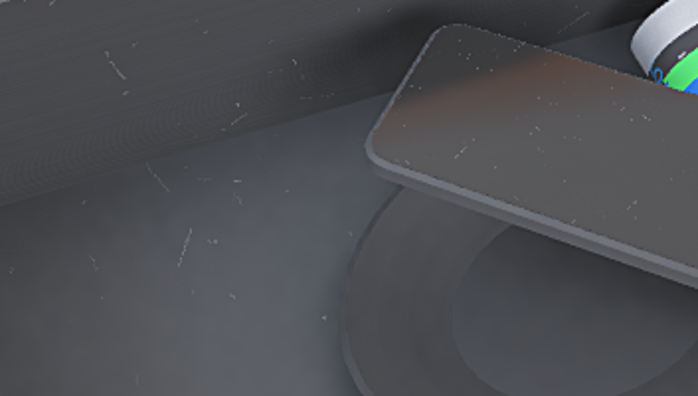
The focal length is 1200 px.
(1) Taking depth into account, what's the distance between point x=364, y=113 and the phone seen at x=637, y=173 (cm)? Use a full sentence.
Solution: In the real scene, point x=364, y=113 and the phone seen at x=637, y=173 are separated by 14.3 centimeters, point to point.
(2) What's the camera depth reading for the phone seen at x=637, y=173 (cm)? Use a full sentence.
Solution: The z-distance from the camera to the phone seen at x=637, y=173 is 38.7 centimeters.
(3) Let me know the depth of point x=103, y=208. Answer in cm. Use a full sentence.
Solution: Looking through the camera, point x=103, y=208 is about 46.1 centimeters away.
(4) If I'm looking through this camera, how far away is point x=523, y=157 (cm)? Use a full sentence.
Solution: The z-distance from the camera to point x=523, y=157 is 39.1 centimeters.
